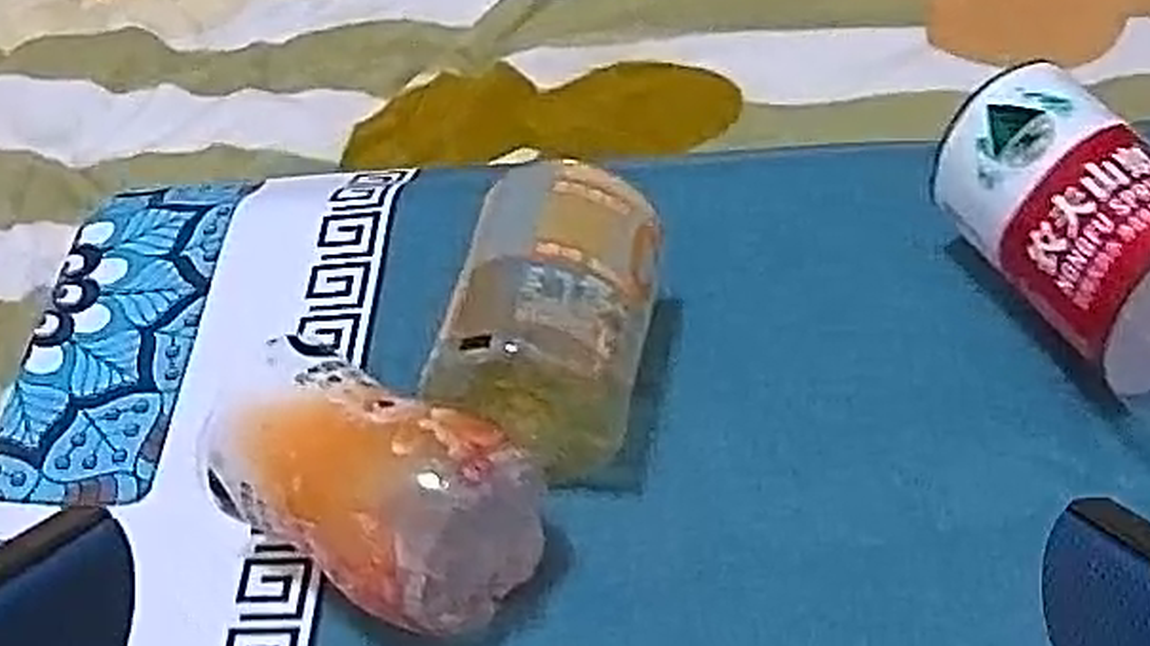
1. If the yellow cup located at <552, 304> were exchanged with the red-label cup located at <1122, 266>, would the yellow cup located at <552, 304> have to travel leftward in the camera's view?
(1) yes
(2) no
(2)
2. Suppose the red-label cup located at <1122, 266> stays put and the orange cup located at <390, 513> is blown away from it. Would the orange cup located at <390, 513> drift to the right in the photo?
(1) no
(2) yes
(1)
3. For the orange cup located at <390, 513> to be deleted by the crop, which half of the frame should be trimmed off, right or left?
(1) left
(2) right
(1)
